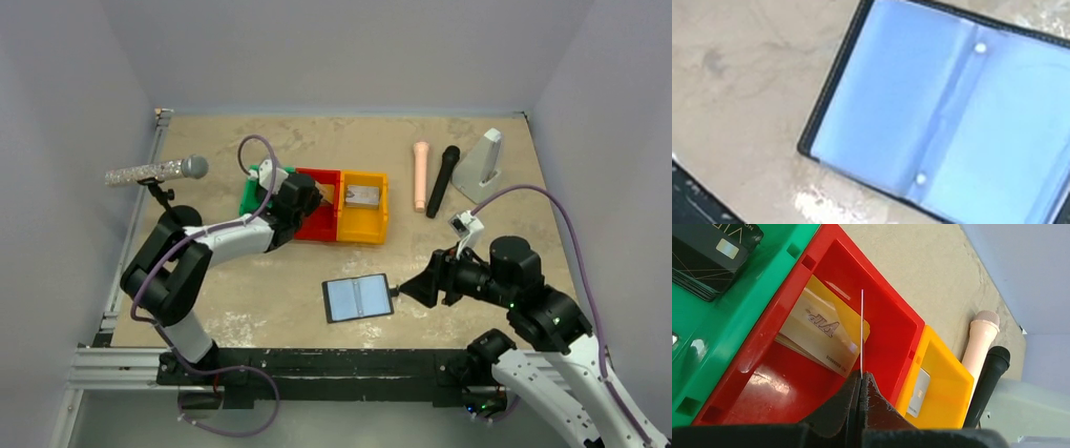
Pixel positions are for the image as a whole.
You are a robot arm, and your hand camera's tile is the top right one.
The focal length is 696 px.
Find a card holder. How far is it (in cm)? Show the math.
Position in the image: (970, 122)
Edge pixels: (943, 223), (1027, 29)
Apparent size = √((1027 - 943)² + (223 - 29)²) = 211 px
Actual size ≈ 10.2 cm
Distance = focal length · actual size / apparent size = 696 · 10.2 / 211 = 33.6 cm
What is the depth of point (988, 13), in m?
0.350
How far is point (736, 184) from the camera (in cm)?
43.6
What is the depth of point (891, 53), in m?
0.373
